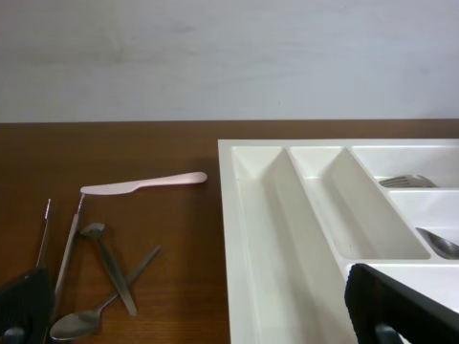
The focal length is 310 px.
If you stood opposite the camera facing the lens, which side is the spoon seen at (448, 249) on, left or right?
Answer: left
Nudging the spoon seen at (448, 249) sideways with fingers on its right side in the camera's view: away from the gripper or toward the gripper?
Answer: toward the gripper
